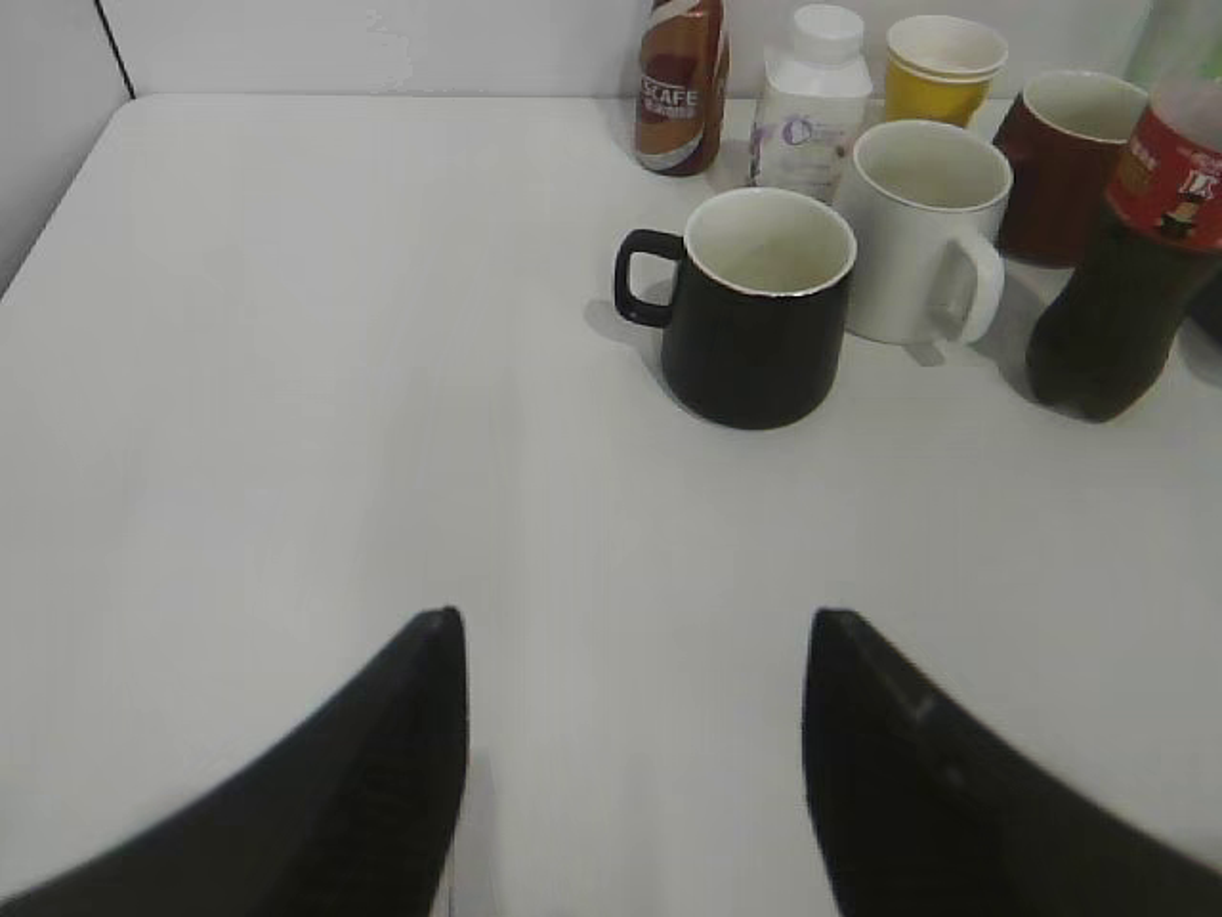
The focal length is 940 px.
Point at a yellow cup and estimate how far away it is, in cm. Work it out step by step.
Pixel: (946, 65)
Endpoints: (886, 66), (994, 74)
Size in pixels = sqrt((994 - 886)**2 + (74 - 66)**2) = 108 px
Physical size ~ 6.2 cm
Depth = focal length * physical size / size in pixels = 940 * 6.2 / 108 = 54.0 cm
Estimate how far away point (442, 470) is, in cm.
43.7
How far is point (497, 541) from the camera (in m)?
0.41
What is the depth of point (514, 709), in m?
0.36
